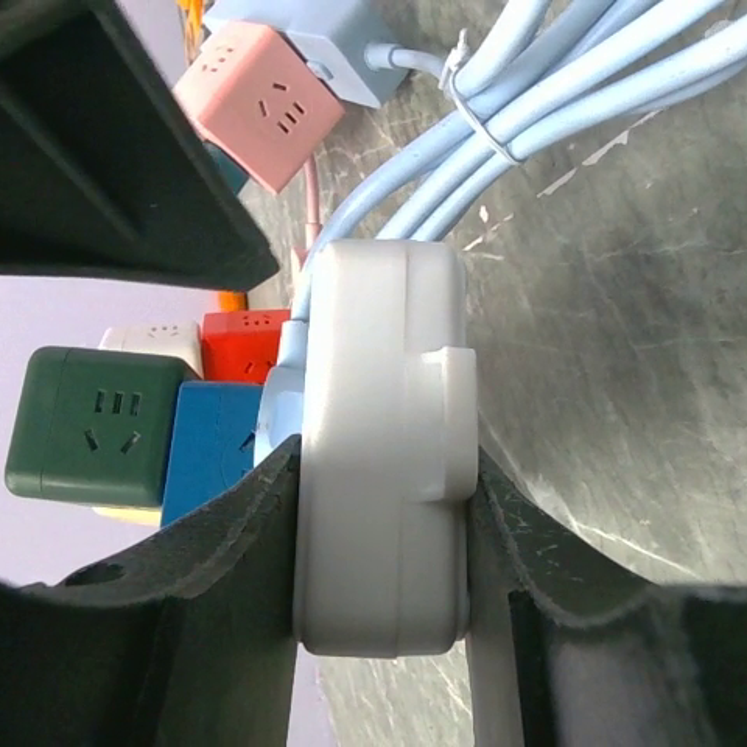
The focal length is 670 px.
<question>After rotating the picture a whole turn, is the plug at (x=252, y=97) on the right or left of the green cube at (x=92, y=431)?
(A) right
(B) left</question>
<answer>(A)</answer>
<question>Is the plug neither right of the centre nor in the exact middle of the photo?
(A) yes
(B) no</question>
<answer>(A)</answer>
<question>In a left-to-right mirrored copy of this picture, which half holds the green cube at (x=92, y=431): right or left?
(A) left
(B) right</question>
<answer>(B)</answer>
